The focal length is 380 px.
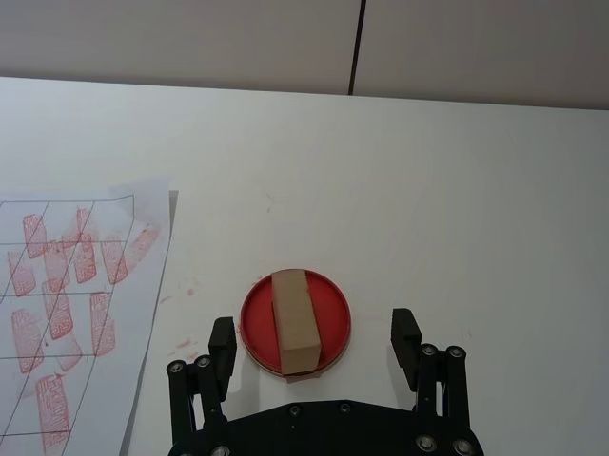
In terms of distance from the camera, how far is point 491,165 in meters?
0.331

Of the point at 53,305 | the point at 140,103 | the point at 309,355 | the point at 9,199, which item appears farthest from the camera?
the point at 140,103

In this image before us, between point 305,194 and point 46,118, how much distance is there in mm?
247

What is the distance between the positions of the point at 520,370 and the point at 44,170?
1.224 ft

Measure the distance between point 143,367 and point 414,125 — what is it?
1.001ft

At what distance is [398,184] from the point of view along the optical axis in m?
0.311

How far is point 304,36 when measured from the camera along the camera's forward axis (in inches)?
14.40

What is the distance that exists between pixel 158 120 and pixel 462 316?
0.302 meters

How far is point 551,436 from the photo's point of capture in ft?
0.672

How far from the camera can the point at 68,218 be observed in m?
0.274

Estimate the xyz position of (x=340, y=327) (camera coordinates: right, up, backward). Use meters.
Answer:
(0.021, -0.061, -0.229)

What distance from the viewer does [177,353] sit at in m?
0.223

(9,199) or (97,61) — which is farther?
(97,61)

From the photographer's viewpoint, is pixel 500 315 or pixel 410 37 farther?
pixel 410 37

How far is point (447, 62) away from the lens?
1.251 feet

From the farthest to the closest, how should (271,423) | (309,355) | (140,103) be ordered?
(140,103) > (309,355) > (271,423)

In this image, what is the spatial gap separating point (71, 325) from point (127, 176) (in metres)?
0.123

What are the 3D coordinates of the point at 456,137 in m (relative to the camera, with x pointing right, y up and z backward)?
(0.142, 0.086, -0.353)

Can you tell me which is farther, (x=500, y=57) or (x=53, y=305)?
(x=500, y=57)

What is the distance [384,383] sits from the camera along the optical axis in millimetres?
219

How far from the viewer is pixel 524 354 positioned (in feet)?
0.765

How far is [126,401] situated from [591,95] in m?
0.516

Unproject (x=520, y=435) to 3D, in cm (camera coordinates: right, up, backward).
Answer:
(11.9, -11.5, -20.4)
